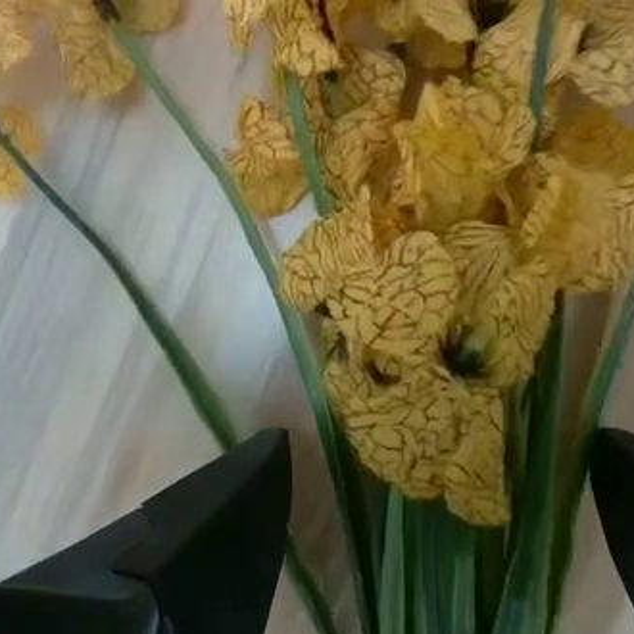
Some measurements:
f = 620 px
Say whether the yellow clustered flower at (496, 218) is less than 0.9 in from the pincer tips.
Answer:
No.
